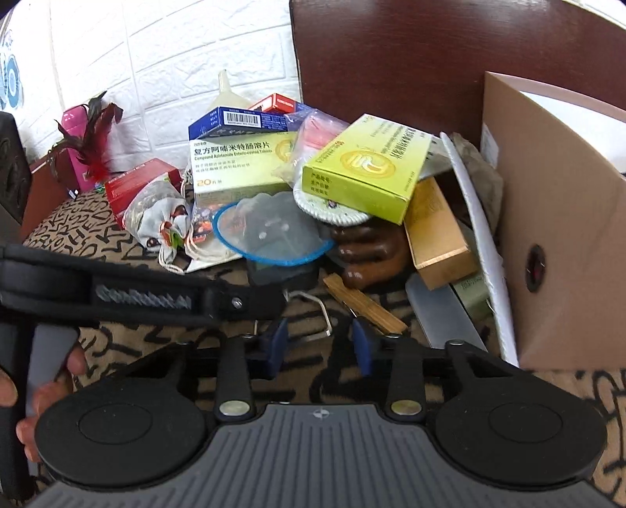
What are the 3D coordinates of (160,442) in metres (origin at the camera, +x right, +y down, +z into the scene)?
(-0.031, 0.036, 0.041)

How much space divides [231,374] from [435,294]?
0.420 ft

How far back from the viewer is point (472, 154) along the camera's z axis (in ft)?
0.78

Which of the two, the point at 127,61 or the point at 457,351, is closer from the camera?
the point at 457,351

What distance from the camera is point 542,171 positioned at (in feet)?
0.39

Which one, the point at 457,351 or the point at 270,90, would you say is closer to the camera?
the point at 457,351

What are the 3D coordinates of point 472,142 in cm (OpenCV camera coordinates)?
(17.6, -12.9, 29.2)

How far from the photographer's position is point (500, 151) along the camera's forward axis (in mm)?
206

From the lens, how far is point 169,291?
0.08m

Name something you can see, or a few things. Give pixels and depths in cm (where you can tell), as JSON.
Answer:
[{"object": "white foam sheet", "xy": [481, 250], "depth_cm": 12.7}, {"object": "wooden clip", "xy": [364, 303], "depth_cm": 16.4}, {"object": "white brick wall", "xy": [157, 59], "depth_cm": 34.8}, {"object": "metal hook", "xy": [324, 315], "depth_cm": 17.3}, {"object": "pink cardboard box", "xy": [563, 235], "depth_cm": 9.6}, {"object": "blue-rimmed mesh strainer", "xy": [270, 231]}]

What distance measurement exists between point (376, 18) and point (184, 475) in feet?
1.22

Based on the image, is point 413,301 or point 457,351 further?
point 413,301

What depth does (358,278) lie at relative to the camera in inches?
6.22

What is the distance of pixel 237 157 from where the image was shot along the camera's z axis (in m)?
0.24

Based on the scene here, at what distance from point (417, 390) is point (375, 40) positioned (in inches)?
13.26

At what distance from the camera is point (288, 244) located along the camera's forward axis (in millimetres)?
187

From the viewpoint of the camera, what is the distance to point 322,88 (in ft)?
1.03

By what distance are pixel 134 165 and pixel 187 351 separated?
1.921ft
